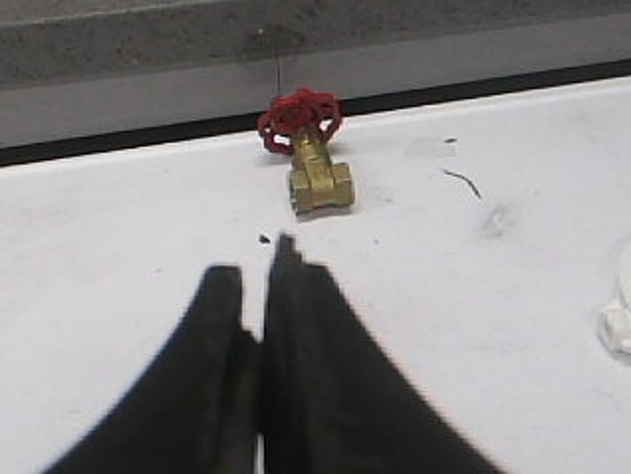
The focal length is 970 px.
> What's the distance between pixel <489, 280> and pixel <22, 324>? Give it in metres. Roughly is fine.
approx. 0.24 metres
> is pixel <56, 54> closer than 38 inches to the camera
yes
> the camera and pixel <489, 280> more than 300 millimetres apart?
yes
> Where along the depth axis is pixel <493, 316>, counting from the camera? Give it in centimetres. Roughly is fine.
approx. 49 centimetres
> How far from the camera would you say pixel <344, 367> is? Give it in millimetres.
approx. 98 millimetres
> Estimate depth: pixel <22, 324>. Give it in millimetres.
approx. 491 millimetres
